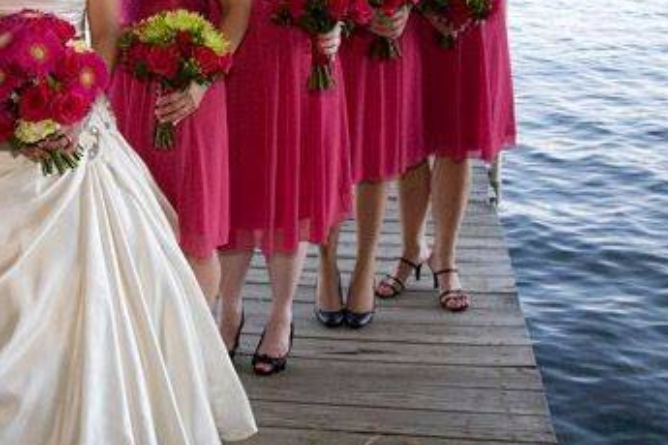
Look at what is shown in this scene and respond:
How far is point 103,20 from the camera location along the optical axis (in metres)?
4.17

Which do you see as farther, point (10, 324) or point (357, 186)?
point (357, 186)

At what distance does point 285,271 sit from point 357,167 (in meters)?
0.68

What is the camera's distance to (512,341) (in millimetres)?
5523

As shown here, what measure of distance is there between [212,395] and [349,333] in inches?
51.4

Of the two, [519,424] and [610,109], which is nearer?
[519,424]

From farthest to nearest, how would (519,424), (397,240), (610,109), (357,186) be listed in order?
(610,109) > (397,240) > (357,186) > (519,424)

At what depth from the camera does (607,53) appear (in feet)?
71.7

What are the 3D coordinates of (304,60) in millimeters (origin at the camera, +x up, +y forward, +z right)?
(687, 4788, -123)

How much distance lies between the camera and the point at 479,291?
6.18 meters

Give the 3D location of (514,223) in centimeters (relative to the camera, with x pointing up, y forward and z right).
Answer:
(1, 1197, 184)

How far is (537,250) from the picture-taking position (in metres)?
11.2

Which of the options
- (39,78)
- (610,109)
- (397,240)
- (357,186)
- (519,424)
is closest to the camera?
(39,78)

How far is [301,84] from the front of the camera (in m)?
4.80

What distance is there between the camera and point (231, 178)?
16.0 ft

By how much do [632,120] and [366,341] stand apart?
11873 mm

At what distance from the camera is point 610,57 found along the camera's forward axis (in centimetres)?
2147

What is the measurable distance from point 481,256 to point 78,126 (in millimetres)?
3395

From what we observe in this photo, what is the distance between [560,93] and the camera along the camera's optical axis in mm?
18430

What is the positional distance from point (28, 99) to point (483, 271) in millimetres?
3541

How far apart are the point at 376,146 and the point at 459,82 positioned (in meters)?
0.62

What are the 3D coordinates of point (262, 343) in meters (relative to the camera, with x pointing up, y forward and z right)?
(-0.54, 5.18, -0.33)
